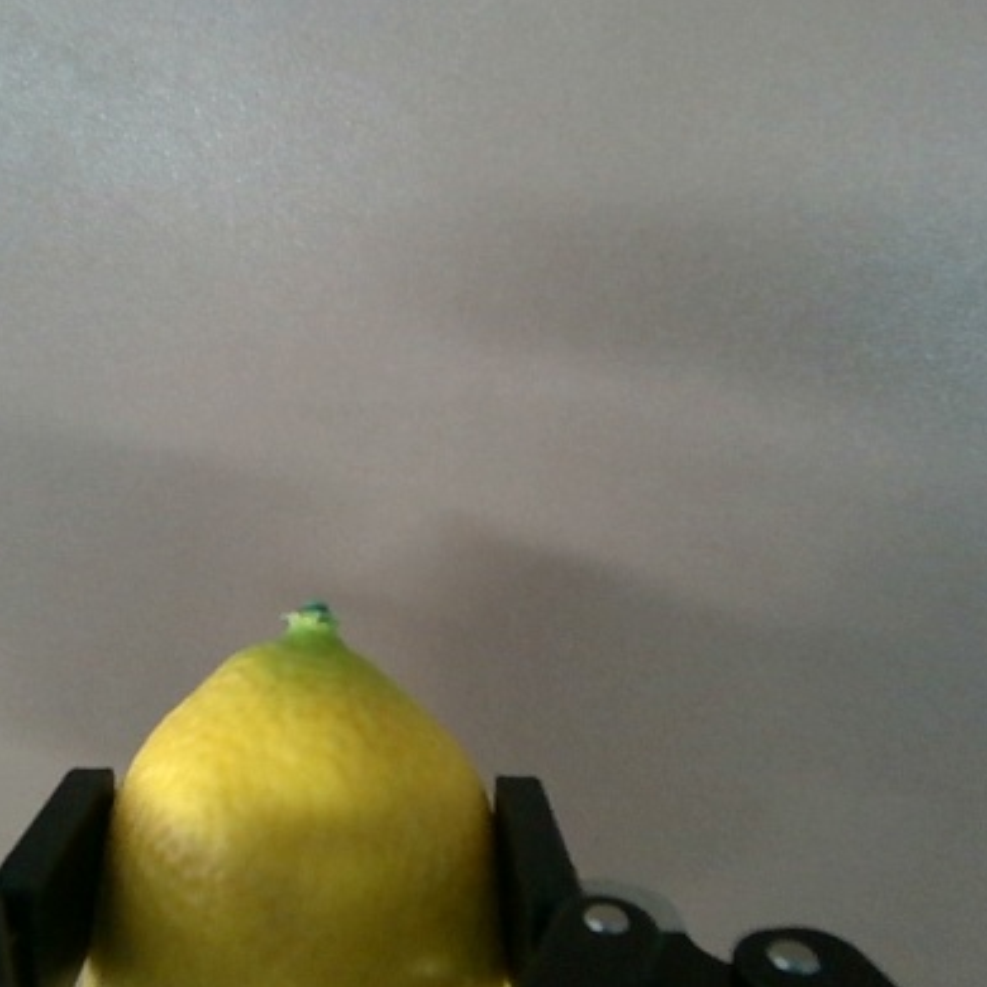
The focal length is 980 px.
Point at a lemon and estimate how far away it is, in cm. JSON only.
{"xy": [297, 907], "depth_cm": 12.5}
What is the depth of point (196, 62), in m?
0.216
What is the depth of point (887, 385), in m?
0.216
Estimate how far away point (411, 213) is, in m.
0.219
